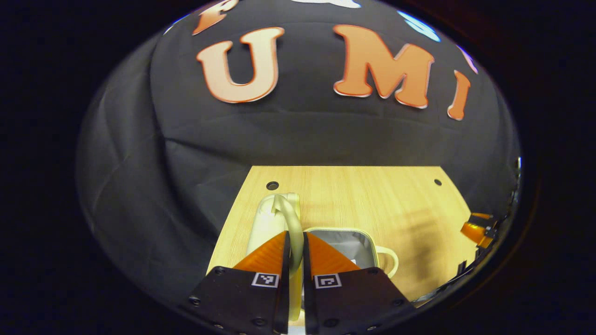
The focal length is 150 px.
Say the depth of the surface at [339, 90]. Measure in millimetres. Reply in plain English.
Along the camera's viewing axis, the surface at [339, 90] is 398 millimetres out.
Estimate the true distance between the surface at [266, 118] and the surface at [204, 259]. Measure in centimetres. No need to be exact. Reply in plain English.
The segment joining the surface at [266, 118] and the surface at [204, 259] has a length of 116 centimetres.
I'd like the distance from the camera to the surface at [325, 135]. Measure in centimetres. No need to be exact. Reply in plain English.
The depth of the surface at [325, 135] is 56 centimetres.
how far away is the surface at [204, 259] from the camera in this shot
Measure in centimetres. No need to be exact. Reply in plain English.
Relative to the camera, the surface at [204, 259] sits at a depth of 75 centimetres.
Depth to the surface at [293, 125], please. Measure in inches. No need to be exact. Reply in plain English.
From the lens, the surface at [293, 125] is about 21 inches away.
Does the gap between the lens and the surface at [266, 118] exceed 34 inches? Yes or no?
No
